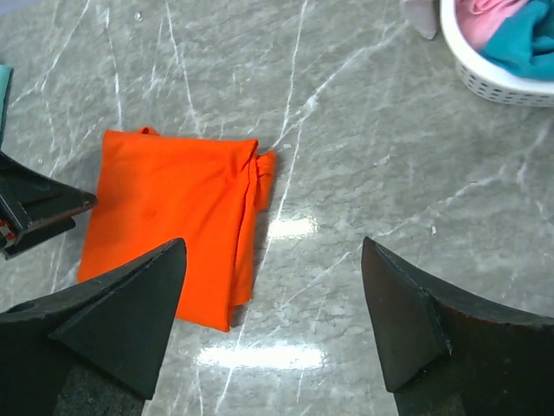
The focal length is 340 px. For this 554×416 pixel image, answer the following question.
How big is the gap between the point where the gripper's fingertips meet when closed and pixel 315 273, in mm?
212

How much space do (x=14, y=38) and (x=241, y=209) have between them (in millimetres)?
520

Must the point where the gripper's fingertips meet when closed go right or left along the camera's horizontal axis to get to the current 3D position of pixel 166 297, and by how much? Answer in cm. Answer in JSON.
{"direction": "left", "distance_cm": 3.8}

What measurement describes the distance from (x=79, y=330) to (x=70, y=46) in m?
0.583

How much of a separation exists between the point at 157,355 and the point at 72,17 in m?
0.596

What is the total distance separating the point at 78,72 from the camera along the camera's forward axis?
0.497 metres

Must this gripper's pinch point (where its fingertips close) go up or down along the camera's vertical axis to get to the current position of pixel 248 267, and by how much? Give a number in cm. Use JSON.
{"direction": "down", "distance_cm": 4.5}

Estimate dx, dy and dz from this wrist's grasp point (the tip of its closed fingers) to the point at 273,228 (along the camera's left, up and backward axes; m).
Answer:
(0.005, -0.006, -0.223)

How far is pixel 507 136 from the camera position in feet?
1.035

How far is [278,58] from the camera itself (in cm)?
39.9

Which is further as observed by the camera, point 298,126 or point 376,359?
point 298,126

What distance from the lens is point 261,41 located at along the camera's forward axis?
1.343 ft

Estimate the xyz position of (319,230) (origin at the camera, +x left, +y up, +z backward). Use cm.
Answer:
(-3.8, -2.5, -35.7)

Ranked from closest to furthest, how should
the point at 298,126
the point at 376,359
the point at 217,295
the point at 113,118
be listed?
the point at 376,359
the point at 217,295
the point at 298,126
the point at 113,118

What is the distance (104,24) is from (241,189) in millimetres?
355

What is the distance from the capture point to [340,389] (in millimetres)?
329

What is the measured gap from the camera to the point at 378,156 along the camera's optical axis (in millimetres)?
349

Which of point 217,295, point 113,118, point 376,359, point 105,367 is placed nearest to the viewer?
point 105,367

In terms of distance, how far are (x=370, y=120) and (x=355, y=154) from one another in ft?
0.128

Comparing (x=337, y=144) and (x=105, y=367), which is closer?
(x=105, y=367)

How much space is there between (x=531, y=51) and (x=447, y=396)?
0.267m

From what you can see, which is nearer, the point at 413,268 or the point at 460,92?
the point at 413,268

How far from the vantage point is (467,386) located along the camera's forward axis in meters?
0.065

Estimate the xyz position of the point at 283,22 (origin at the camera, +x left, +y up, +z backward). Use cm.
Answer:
(0.0, 21.9, -40.4)

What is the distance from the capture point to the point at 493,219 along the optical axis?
0.309m

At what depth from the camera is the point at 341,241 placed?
0.348 m

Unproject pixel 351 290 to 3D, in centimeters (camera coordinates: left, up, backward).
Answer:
(-6.7, -8.4, -33.9)
